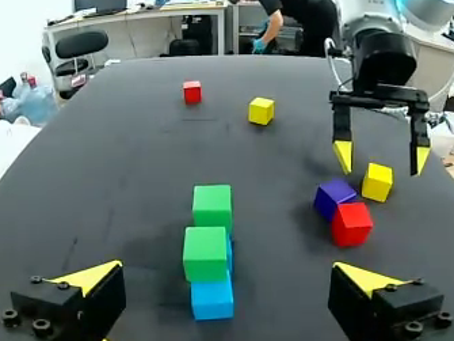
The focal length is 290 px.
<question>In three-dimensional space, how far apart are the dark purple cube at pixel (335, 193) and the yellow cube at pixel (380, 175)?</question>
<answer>about 71mm</answer>
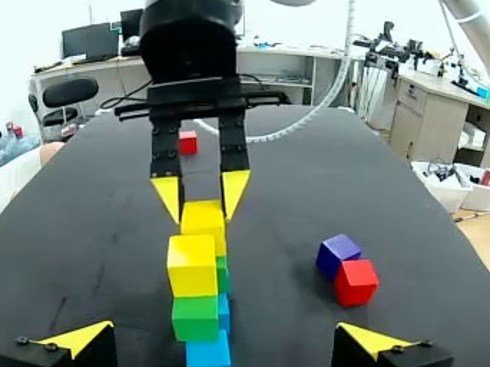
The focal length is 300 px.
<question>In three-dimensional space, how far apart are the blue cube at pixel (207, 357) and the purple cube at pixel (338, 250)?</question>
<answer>about 161mm</answer>
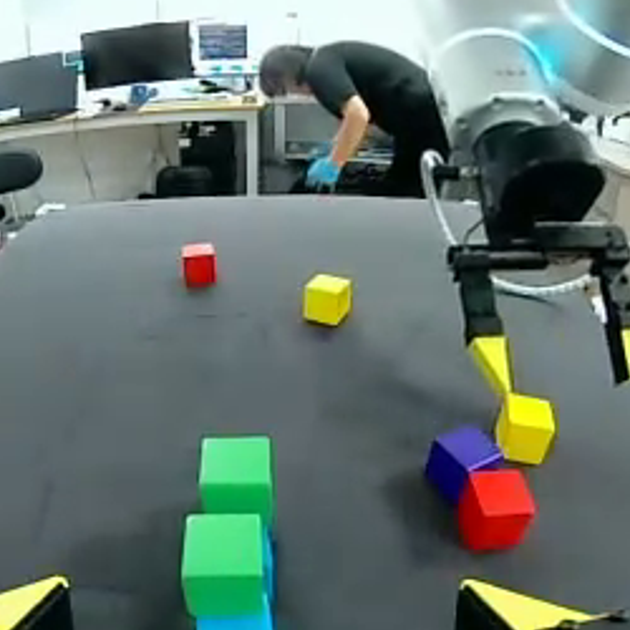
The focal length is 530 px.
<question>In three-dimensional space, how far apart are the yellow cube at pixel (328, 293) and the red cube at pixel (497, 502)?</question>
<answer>about 235mm</answer>
